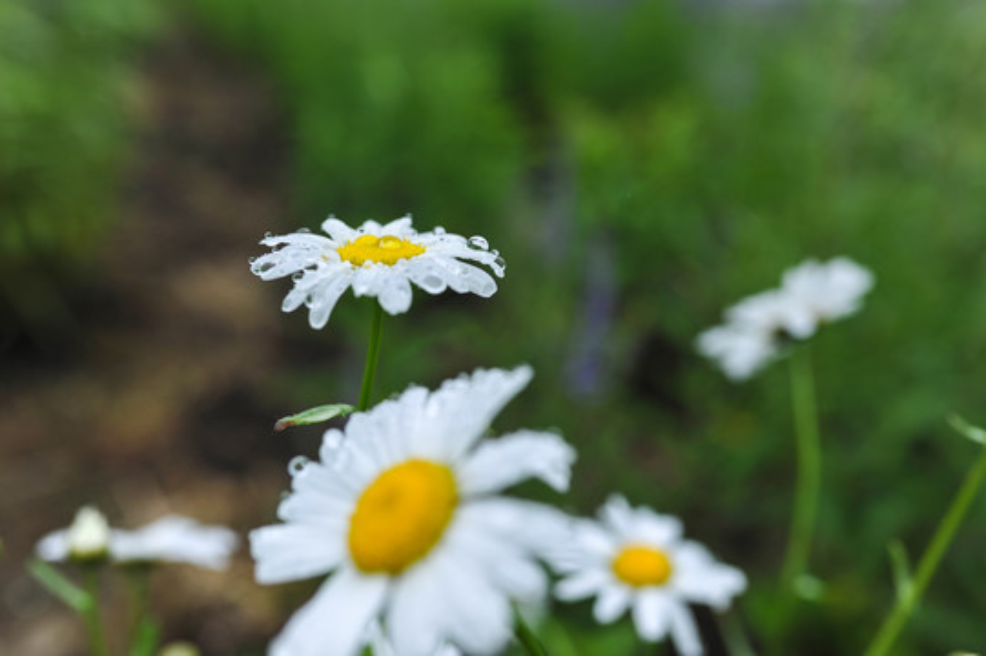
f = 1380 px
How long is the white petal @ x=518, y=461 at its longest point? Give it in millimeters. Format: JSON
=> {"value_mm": 17}
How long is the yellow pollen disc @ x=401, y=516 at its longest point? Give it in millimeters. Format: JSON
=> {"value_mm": 20}
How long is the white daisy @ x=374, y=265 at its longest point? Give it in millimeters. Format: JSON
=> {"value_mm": 43}
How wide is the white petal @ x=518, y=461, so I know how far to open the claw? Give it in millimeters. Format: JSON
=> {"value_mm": 7}
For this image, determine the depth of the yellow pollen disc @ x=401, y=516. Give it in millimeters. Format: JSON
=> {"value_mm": 208}
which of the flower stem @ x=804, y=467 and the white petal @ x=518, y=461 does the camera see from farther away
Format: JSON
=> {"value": "flower stem"}
